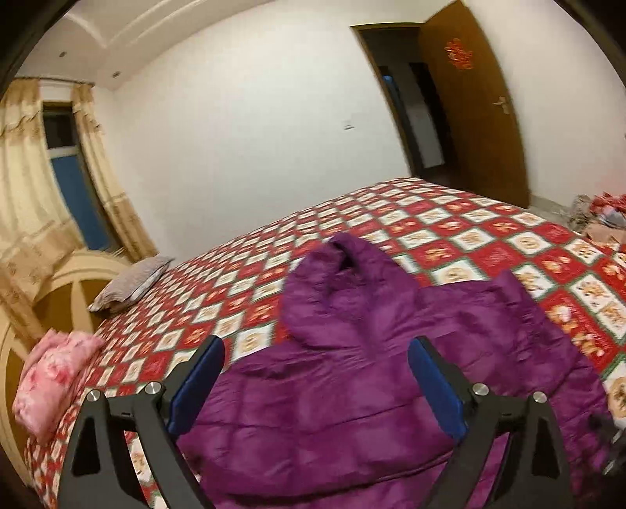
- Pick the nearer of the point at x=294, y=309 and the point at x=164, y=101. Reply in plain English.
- It's the point at x=294, y=309.
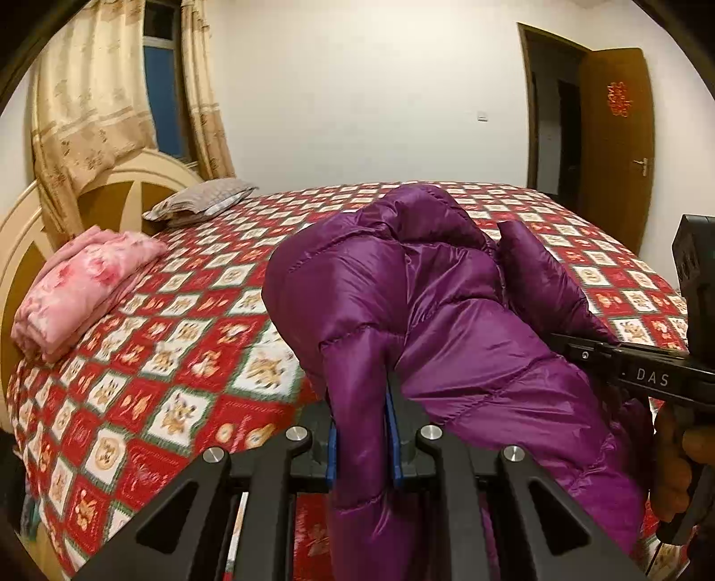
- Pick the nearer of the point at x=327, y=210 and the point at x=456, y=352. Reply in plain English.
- It's the point at x=456, y=352.
